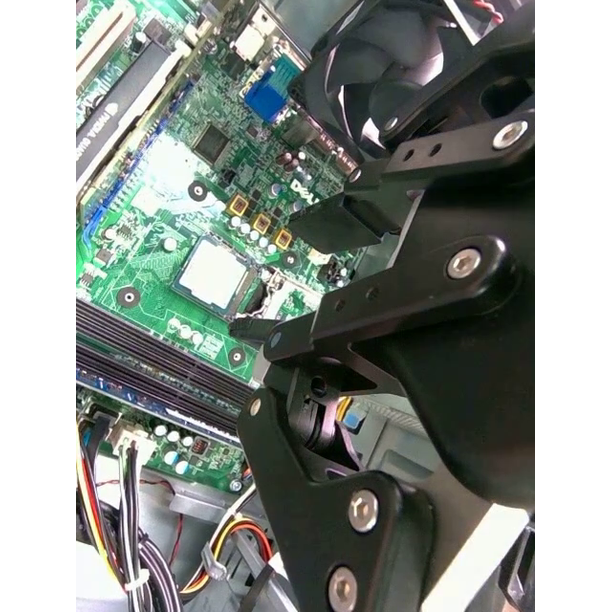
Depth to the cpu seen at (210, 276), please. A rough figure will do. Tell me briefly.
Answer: It's 9 inches away.
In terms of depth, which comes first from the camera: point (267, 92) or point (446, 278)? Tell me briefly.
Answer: The nearer one is point (446, 278).
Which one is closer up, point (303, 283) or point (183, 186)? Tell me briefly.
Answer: Point (183, 186) sits closer.
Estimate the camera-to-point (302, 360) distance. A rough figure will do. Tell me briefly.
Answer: Maybe 4 inches.
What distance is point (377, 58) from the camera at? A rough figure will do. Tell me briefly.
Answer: It's roughly 7 inches from the lens.
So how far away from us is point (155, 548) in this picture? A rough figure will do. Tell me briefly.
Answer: Its depth is about 7 inches.
